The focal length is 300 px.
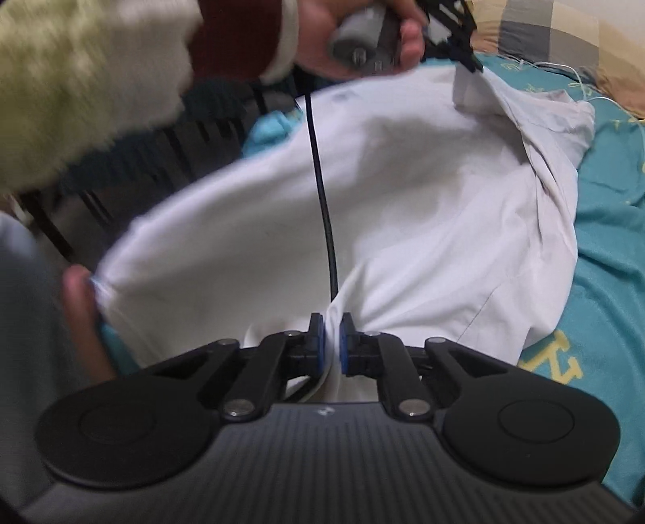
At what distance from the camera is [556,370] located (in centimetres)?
14.7

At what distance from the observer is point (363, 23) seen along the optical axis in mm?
189

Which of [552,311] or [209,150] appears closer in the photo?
[552,311]

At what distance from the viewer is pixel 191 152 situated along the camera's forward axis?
130.4cm

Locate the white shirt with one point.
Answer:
(363, 193)

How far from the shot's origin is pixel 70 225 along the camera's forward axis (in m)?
1.430

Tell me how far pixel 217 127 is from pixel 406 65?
4.935 feet

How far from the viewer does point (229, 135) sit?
1442 millimetres

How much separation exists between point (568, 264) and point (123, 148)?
1.226 metres

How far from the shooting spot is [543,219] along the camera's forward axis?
21.3 centimetres

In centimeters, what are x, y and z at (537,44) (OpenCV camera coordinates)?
(62.6, -61.6, 56.9)

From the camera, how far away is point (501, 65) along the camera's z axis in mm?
579

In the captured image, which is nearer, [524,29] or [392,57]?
[392,57]

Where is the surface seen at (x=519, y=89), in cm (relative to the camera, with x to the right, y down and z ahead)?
(39.6, -33.4, 46.3)

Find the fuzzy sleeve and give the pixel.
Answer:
[80, 76]

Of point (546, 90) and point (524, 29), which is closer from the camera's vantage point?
point (546, 90)

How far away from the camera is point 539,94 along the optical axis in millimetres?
431

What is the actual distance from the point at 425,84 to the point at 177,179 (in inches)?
43.63

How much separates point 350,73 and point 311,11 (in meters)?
0.067
